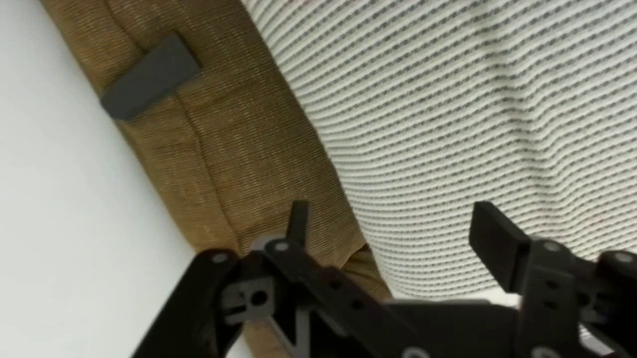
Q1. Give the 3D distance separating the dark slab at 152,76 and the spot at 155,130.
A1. The dark slab at 152,76 and the spot at 155,130 are 7 centimeters apart.

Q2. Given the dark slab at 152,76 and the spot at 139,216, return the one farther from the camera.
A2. Comparing the dark slab at 152,76 with the spot at 139,216, the object at greater depth is the spot at 139,216.

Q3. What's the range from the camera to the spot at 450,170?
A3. The scene depth at the spot at 450,170 is 23 centimeters.

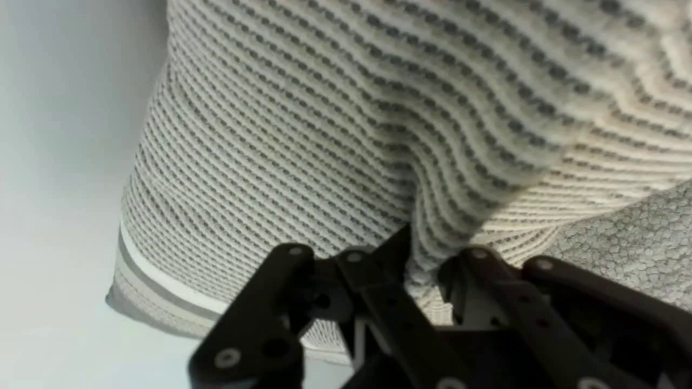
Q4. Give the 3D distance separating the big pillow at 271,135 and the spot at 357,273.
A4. The big pillow at 271,135 and the spot at 357,273 are 7 centimeters apart.

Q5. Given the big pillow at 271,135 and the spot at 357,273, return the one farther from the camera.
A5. Comparing the big pillow at 271,135 with the spot at 357,273, the object at greater depth is the big pillow at 271,135.

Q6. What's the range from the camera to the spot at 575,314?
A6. The scene depth at the spot at 575,314 is 11 centimeters.

